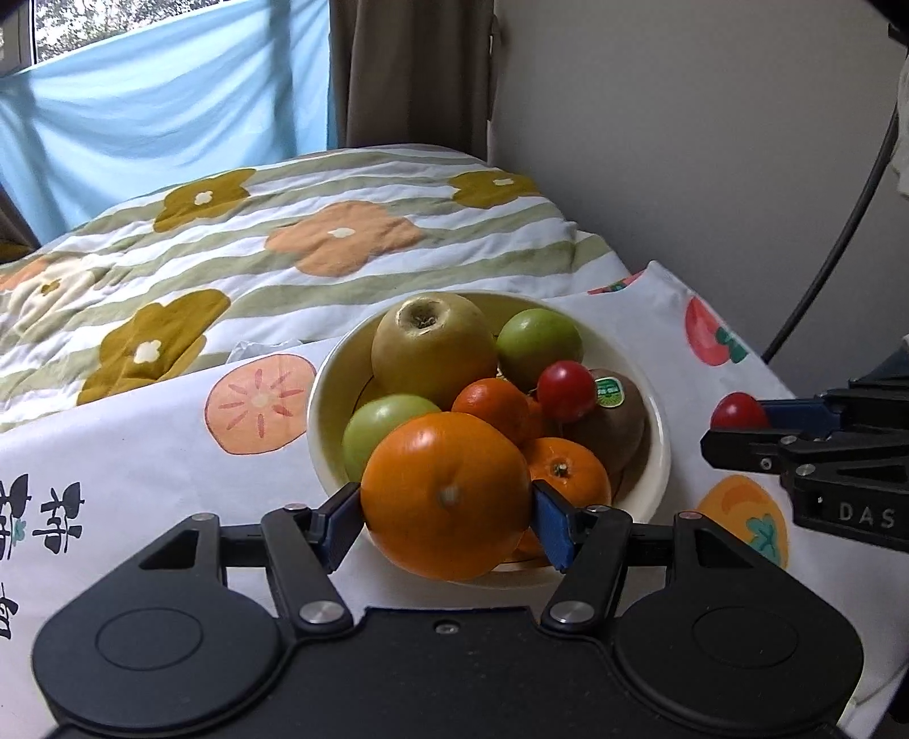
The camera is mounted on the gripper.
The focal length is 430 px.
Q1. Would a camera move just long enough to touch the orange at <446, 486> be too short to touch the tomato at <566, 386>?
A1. yes

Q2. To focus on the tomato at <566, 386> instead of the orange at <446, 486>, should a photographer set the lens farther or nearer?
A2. farther

